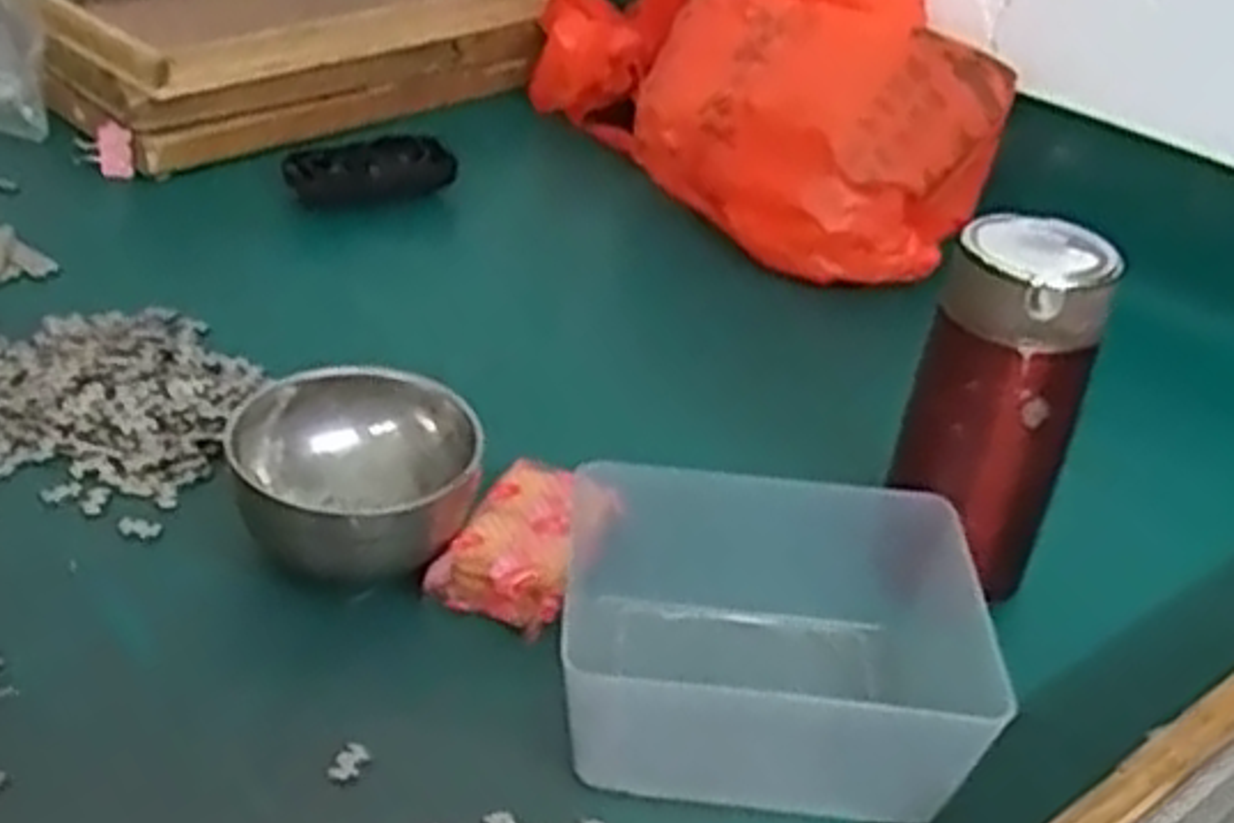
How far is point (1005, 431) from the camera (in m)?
0.553
